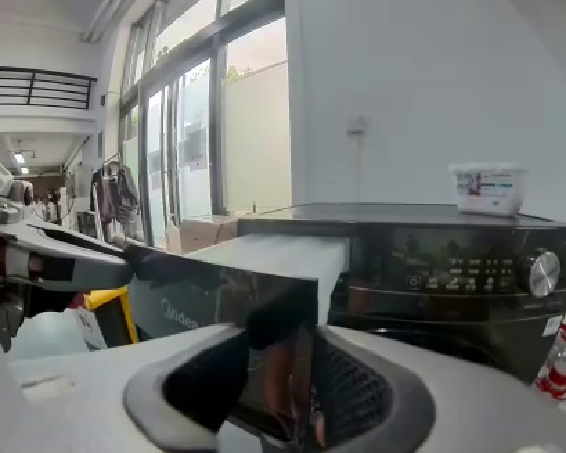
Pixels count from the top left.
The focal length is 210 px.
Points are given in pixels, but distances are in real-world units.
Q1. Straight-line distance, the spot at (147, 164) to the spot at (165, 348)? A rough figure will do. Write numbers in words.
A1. Three hundred eighteen centimetres.

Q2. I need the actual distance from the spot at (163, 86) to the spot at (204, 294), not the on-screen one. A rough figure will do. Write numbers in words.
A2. Three hundred eight centimetres.

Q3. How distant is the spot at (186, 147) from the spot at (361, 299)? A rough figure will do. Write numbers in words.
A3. Two hundred thirty-three centimetres.

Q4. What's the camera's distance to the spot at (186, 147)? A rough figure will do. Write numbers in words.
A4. Two hundred six centimetres.

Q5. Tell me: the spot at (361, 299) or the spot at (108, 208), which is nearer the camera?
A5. The spot at (361, 299).

